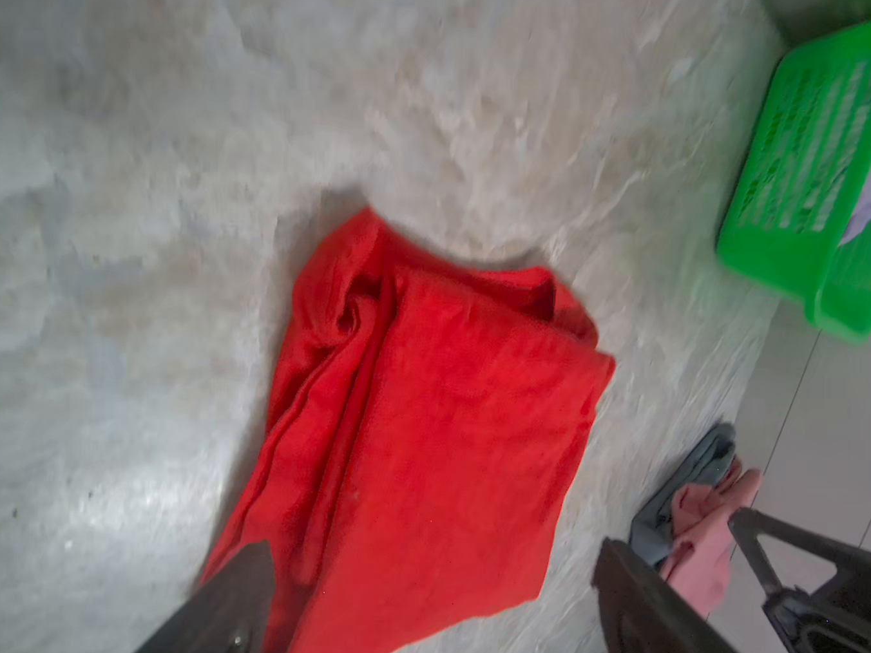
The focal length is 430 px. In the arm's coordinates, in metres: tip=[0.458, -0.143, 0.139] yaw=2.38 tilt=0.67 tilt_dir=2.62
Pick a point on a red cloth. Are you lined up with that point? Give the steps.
Red cloth: pixel (445, 375)
Going straight down, the gripper lands at: (258, 358)
Offset right in the image ~ 0.086 m
Offset up in the image ~ -0.025 m
Image right, in the arm's axes = (cos(yaw), sin(yaw)) = (cos(2.38), sin(2.38)) = (-0.724, 0.690)
Image up, in the arm's axes = (-sin(yaw), cos(yaw)) = (-0.690, -0.724)
Move = offset right * image right + offset up * image up = 0.086 * (-0.724, 0.690) + (-0.025) * (-0.690, -0.724) = (-0.045, 0.077) m
Goal = tip + move = (0.458, -0.143) + (-0.045, 0.077) = (0.413, -0.066) m
Length of the move = sqrt((-0.045)**2 + 0.077**2) = 0.089 m
Lined up (within 0.02 m)? 0.089 >= 0.02, so no
